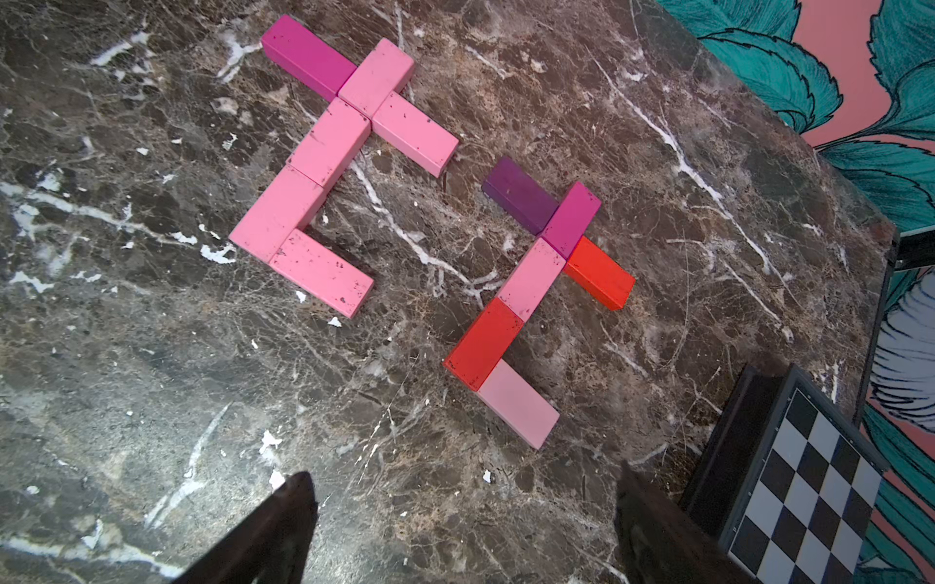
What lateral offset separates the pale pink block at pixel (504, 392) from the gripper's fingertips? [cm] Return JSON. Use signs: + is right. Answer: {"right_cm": 2.8}
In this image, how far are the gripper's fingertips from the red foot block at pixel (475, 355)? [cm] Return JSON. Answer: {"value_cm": 14.2}
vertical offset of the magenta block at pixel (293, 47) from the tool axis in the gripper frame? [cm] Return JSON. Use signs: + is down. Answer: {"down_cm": -13.4}
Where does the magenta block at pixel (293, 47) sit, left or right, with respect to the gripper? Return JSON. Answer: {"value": "left"}
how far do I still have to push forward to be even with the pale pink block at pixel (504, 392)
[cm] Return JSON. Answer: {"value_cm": 12.2}
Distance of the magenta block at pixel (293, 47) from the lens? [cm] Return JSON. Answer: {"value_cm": 23.6}
